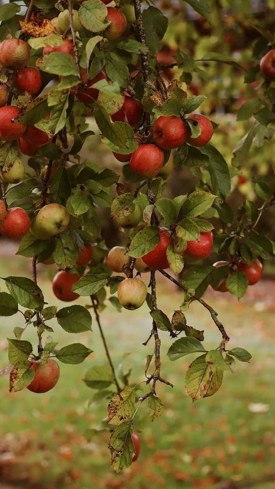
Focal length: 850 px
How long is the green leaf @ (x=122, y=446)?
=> 0.08 m
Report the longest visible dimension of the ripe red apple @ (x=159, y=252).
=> 0.06 m
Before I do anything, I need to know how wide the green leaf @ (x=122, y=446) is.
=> 0.04 m
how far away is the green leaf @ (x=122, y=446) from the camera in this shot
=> 1.32 m
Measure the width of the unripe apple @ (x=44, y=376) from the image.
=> 0.06 m
